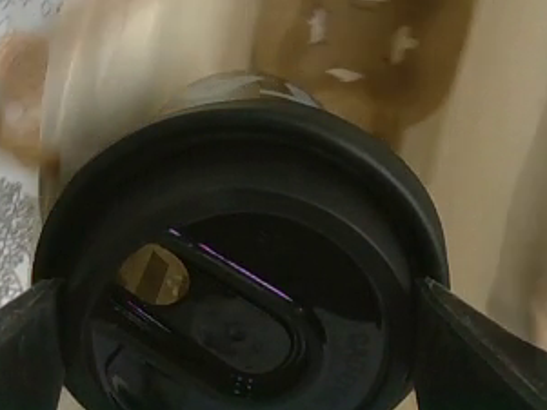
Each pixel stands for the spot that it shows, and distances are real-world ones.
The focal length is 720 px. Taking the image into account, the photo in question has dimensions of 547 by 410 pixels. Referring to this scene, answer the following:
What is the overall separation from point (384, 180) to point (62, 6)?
1.001 ft

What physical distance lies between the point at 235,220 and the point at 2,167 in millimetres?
280

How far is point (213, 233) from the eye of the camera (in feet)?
0.44

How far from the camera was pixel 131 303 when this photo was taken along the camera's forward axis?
137 millimetres

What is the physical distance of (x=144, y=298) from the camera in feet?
0.45

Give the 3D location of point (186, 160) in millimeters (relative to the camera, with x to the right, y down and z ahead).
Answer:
(-17, -8, 135)

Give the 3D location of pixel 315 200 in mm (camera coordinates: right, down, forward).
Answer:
(7, -1, 129)

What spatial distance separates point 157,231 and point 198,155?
17 mm

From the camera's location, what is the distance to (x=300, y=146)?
0.14 meters

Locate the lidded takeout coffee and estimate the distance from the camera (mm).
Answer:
[246, 236], 134 mm

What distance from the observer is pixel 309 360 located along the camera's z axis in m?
0.14

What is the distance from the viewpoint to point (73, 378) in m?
0.14

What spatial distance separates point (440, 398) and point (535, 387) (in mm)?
36

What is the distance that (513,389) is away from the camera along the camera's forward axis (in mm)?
91

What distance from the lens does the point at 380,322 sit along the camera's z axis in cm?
13.7
